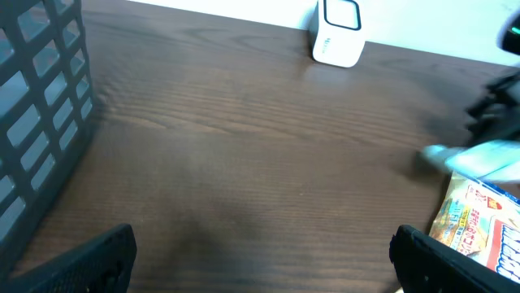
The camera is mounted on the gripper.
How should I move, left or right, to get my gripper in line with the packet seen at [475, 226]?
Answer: Right.
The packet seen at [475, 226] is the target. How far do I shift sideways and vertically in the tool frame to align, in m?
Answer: 0.211 m right and 0.111 m down.
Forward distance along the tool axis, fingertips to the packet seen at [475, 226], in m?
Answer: Around 0.126 m.
